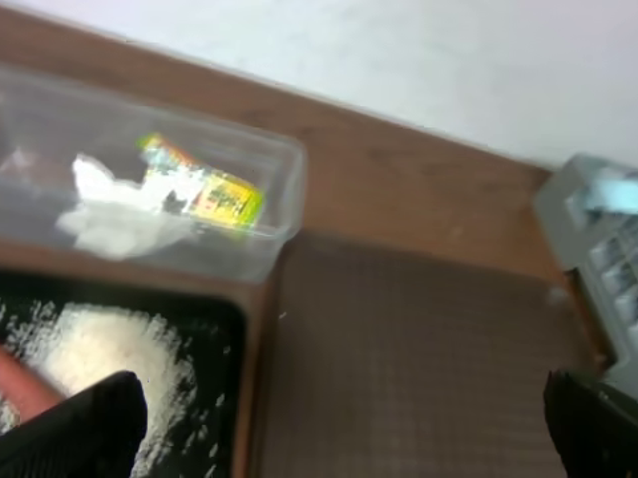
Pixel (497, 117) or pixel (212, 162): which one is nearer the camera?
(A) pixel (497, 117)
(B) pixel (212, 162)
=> (B) pixel (212, 162)
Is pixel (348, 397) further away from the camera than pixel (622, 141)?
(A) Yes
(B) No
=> (B) No
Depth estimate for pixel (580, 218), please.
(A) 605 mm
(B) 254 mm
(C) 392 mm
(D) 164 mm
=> (A) 605 mm
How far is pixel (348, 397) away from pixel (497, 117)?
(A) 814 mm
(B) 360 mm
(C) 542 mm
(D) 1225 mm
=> (C) 542 mm
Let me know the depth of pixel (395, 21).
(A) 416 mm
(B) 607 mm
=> (B) 607 mm
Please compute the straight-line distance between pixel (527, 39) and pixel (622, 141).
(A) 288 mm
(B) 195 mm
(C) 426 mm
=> (A) 288 mm
